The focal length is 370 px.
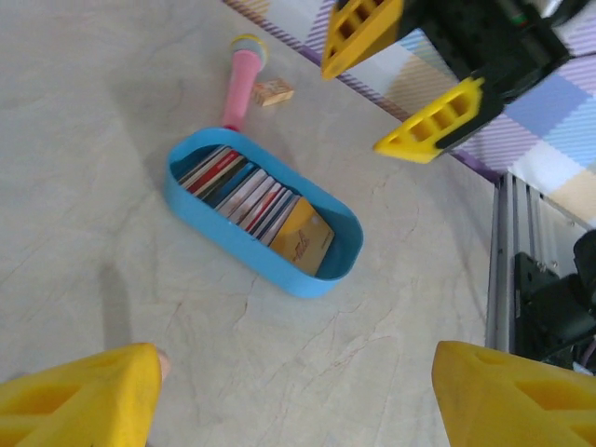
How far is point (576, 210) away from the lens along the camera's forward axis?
2.179 ft

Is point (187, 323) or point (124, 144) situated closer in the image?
point (187, 323)

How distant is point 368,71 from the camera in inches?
26.18

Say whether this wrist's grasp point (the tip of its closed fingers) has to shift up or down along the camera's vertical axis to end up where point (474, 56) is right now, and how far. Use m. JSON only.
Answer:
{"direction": "up", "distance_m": 0.134}

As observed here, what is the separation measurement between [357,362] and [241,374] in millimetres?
105

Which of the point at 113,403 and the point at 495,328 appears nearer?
the point at 113,403

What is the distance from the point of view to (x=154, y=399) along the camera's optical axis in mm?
91

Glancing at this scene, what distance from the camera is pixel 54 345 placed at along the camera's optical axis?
23.7 centimetres

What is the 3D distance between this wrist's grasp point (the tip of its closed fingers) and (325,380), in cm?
22.7

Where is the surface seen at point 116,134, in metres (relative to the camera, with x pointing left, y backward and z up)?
(0.175, -0.361, 0.090)

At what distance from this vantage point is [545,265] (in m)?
0.516

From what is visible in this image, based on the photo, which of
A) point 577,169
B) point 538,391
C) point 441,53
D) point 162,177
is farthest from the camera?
point 577,169

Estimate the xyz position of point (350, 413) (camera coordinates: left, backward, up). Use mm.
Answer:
(-46, -290, -151)

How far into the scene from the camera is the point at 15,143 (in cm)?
31.1

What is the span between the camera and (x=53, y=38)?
0.404 meters

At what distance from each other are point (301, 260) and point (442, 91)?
0.470m

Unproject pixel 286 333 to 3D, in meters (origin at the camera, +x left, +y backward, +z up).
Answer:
(0.005, -0.309, -0.092)

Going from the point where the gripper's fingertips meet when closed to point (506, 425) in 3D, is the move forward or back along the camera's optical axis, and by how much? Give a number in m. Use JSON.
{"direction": "back", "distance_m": 0.029}

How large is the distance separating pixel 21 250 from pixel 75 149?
111 mm

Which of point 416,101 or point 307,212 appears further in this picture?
point 416,101

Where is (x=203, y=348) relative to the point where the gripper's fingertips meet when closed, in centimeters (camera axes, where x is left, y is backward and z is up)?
(6.8, -18.2, -5.8)

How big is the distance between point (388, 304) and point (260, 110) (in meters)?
0.291

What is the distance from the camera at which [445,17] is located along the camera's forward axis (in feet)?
0.711

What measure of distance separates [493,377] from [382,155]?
489 mm

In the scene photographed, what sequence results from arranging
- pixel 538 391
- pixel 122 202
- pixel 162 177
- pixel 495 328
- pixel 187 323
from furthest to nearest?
pixel 495 328 → pixel 162 177 → pixel 122 202 → pixel 187 323 → pixel 538 391

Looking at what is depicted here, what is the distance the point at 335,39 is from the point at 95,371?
212 millimetres

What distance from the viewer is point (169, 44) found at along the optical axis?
1.596 feet
